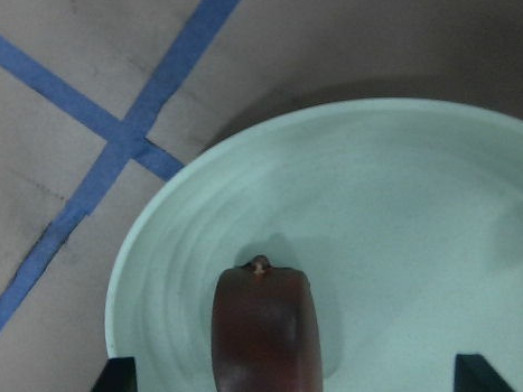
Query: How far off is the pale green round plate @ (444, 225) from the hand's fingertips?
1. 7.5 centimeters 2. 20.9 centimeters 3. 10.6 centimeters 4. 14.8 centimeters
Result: 1. 7.5 centimeters
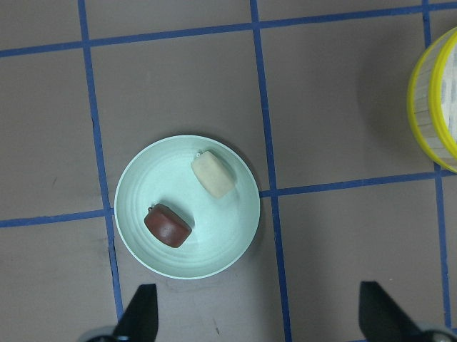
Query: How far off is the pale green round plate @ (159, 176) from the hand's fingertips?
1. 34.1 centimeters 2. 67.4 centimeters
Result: 1. 34.1 centimeters
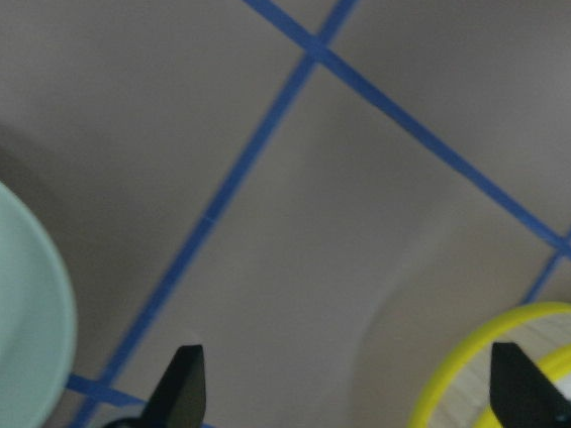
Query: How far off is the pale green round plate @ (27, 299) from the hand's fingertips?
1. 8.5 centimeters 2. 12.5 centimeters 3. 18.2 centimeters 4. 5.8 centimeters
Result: 3. 18.2 centimeters
